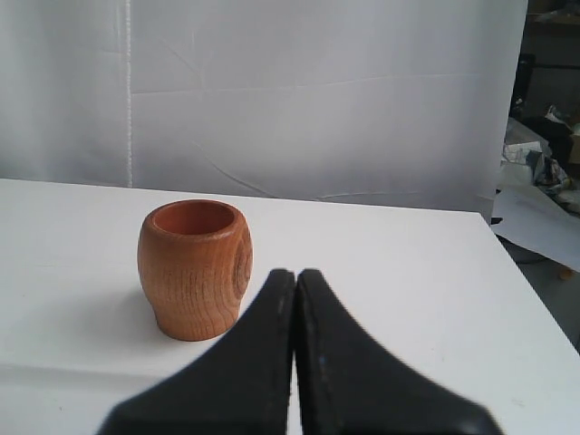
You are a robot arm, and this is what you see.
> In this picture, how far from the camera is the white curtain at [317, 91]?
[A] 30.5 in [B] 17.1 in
A
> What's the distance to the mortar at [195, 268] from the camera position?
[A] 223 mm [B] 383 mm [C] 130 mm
B
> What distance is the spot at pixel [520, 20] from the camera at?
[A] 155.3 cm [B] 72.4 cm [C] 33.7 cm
B
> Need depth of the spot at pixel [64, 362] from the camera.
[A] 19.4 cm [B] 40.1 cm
B
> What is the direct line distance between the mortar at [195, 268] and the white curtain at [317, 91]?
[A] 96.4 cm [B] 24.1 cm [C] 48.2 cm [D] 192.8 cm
C
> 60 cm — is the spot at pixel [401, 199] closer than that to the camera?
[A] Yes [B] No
B
